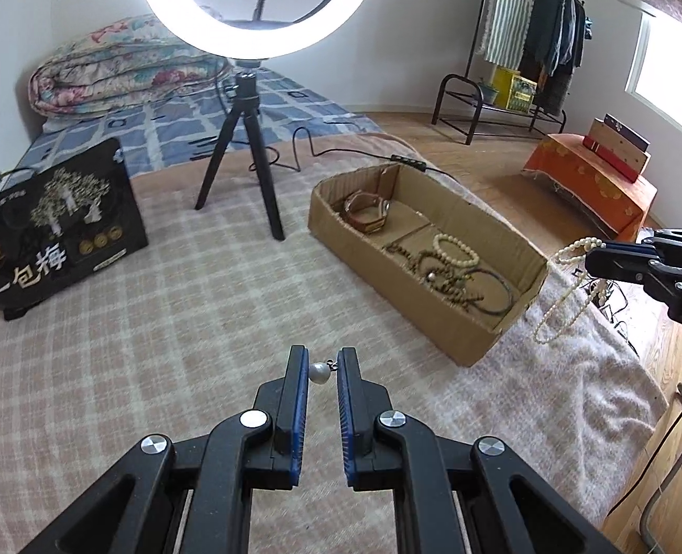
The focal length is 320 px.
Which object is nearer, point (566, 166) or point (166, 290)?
point (166, 290)

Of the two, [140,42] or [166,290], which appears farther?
[140,42]

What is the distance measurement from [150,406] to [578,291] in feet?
1.814

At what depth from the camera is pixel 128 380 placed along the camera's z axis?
23.0 cm

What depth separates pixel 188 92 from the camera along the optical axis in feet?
2.880

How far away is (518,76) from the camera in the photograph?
1.619m

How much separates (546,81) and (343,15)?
2.458m

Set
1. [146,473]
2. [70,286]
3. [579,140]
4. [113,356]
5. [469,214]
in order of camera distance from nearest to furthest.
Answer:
[146,473] → [113,356] → [70,286] → [469,214] → [579,140]

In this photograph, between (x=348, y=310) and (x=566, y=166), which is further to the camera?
(x=566, y=166)

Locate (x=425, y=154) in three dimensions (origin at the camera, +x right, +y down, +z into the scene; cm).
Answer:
(42.6, -60.5, 148.3)

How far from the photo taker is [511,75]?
161.5 cm

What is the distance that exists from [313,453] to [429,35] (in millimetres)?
2277

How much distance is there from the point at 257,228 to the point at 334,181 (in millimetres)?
113

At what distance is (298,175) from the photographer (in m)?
0.500

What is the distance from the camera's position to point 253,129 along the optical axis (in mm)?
331

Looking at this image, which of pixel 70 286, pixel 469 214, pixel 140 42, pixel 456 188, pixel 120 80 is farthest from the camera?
pixel 120 80

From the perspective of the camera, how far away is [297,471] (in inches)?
2.66

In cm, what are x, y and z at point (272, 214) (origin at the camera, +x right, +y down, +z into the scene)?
(-8.3, -7.7, 38.4)

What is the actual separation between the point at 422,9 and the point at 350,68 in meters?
0.668

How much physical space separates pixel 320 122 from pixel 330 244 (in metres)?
0.500

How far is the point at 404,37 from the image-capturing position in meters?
1.564

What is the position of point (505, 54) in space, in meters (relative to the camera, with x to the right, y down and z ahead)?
(1.082, -1.407, 1.496)

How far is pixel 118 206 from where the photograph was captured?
28.7 cm
